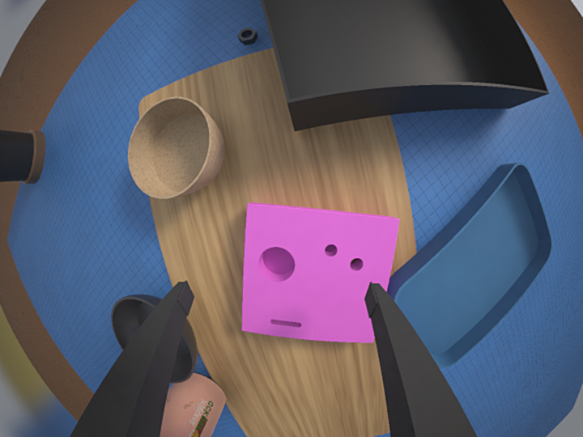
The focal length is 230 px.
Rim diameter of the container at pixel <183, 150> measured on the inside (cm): 7.6
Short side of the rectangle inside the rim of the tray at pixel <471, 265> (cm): 12.5
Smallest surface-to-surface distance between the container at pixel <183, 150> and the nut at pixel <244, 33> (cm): 7.9
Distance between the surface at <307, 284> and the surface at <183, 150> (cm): 15.2
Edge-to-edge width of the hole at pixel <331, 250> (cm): 0.9
